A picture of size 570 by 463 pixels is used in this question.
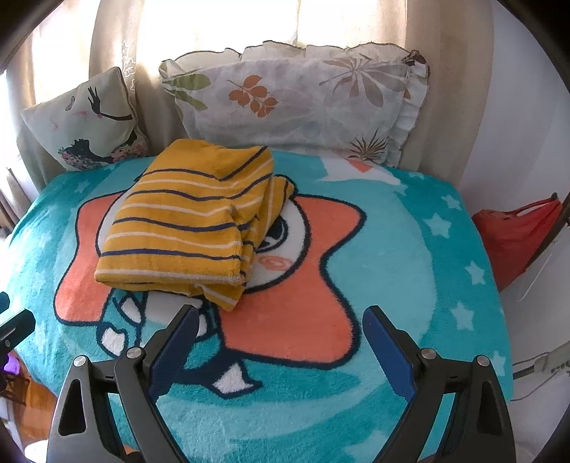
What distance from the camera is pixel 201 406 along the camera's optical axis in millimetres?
160

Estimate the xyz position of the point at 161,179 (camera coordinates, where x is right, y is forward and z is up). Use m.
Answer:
(-0.153, 0.242, 0.083)

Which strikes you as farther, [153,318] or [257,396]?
[153,318]

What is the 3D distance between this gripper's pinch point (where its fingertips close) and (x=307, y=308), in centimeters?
10.9

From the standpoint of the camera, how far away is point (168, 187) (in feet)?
0.775

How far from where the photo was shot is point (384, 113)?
0.307m

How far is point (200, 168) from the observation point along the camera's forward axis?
0.857ft

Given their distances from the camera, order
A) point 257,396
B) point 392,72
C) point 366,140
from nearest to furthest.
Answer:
point 257,396 → point 392,72 → point 366,140

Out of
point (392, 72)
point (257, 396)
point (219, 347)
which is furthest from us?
point (392, 72)

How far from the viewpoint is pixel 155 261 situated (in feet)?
0.605

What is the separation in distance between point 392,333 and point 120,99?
20.11 inches

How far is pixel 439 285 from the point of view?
247 millimetres

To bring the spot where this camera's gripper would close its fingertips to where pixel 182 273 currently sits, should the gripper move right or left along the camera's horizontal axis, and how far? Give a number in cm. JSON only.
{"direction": "left", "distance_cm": 9.0}

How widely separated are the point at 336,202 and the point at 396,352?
0.281 metres

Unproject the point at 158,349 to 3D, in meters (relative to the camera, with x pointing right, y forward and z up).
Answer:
(-0.049, 0.070, -0.042)

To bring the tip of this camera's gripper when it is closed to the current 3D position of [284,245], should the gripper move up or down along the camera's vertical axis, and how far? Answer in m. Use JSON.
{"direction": "up", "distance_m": 0.035}

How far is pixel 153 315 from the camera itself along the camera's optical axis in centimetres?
21.2

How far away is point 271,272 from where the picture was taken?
10.03 inches

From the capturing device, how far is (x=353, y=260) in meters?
0.267

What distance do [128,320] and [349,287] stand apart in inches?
10.59

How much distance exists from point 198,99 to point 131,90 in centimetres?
18.2

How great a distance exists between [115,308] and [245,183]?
236 millimetres

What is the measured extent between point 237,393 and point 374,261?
0.738ft

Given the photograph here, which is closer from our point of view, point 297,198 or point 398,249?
point 398,249

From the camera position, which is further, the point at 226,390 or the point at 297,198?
the point at 297,198

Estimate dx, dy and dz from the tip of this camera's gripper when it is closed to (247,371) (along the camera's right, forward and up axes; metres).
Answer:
(-0.034, 0.057, -0.087)

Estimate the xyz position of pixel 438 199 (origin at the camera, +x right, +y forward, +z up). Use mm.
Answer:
(321, 358, 92)
